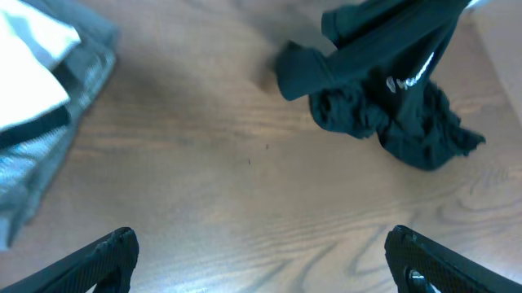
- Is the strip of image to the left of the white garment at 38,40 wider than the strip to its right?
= no
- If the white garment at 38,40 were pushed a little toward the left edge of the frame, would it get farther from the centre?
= yes
